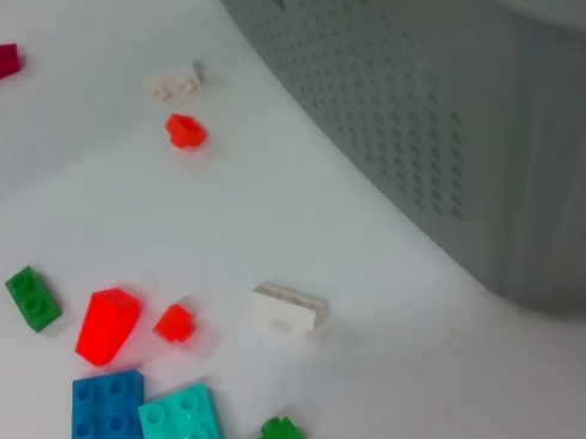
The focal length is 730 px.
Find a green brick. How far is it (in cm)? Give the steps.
Pixel: (29, 293)
Opposite edges: (19, 307), (46, 290)
Apparent span = √((46 - 19)² + (307 - 290)²) = 32 px
Real span ≈ 1.6 cm
Distance = focal length × real span / apparent span = 730 × 1.6 / 32 = 36.5 cm
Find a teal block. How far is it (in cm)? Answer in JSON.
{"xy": [180, 423], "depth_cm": 31.5}
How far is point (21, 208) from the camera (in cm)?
41.7
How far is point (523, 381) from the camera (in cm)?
29.3
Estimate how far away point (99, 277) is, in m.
0.38
